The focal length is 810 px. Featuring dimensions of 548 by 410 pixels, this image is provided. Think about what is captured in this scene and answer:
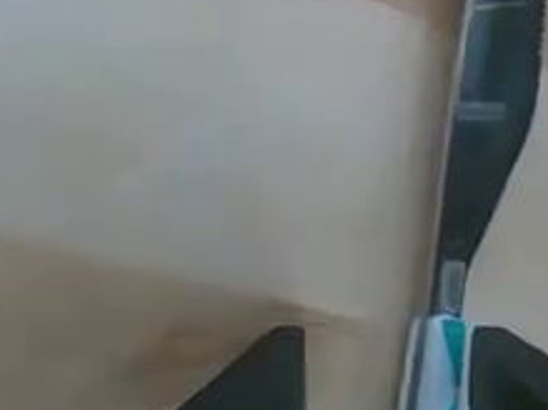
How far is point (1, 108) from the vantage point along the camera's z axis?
3.64 inches

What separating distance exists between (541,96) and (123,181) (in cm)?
6.3

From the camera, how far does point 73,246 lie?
0.10m

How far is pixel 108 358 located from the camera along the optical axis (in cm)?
9.7

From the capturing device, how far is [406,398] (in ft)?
0.37

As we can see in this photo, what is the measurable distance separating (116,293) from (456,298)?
4.6 cm

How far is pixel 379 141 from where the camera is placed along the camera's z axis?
110 mm

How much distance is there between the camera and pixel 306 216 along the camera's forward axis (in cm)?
10.6

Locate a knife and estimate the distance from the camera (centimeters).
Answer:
(486,63), 11.1 centimeters

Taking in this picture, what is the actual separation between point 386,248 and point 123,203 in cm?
3.6

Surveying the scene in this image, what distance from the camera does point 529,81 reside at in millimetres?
112

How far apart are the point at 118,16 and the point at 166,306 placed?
3.5 centimetres

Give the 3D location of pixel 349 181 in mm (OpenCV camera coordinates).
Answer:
(10, -3, 108)

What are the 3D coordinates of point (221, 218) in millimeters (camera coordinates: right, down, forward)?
(-6, 2, 102)

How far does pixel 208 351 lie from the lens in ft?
0.34
